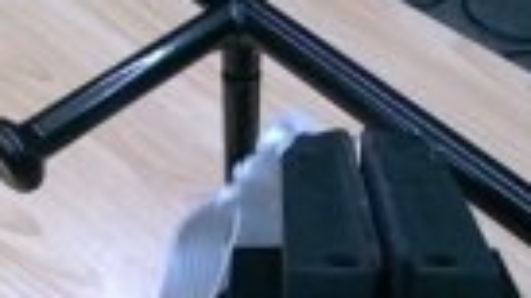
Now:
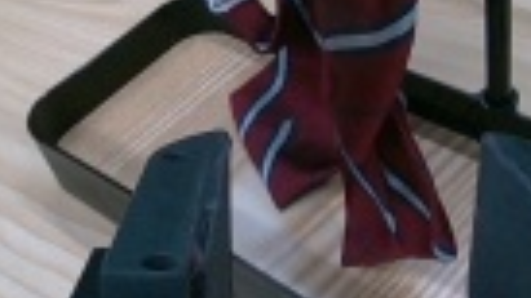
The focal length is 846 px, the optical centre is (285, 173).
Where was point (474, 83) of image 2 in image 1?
out of view
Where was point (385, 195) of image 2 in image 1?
out of view
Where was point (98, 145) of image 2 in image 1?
out of view
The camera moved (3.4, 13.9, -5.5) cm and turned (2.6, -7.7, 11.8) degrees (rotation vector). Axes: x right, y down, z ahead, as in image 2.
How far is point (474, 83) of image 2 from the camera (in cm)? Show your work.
In image 1: out of view, so can't triangulate
Depth by eye ≈ 33.1 cm
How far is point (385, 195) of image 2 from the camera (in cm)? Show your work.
In image 1: out of view, so can't triangulate
Depth by eye ≈ 24.4 cm
